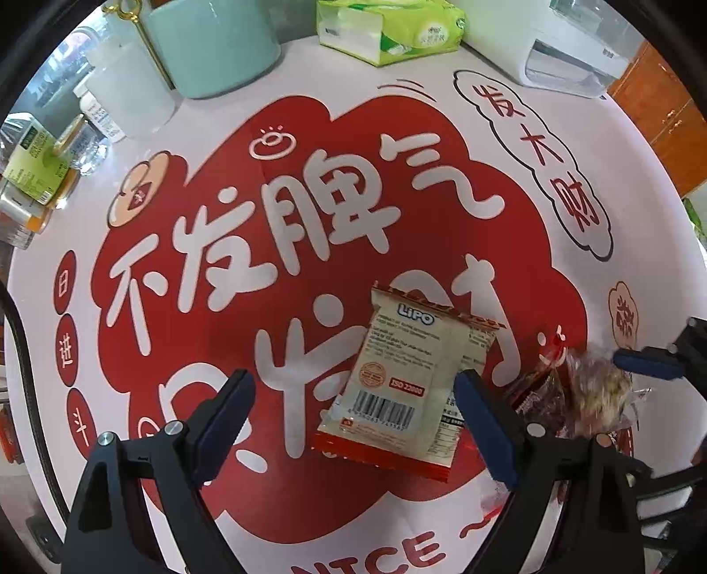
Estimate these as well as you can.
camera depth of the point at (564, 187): 15.1 cm.
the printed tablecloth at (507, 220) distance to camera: 14.5 cm.
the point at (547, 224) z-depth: 14.4 cm.
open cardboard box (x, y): Not visible.
